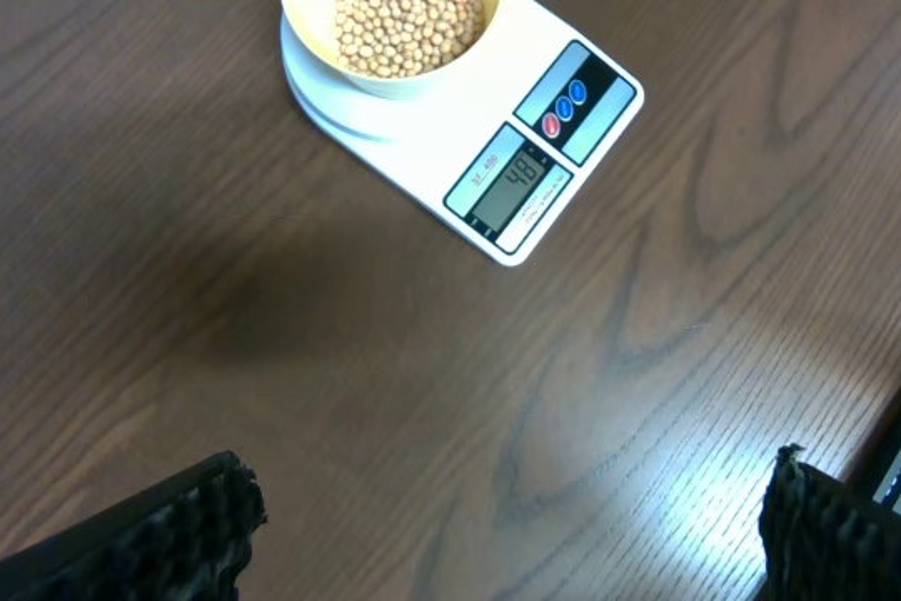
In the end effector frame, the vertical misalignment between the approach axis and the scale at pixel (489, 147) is 0.9cm up.
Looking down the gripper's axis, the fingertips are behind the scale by 27.9cm.
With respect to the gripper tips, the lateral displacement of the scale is 1.7cm left.
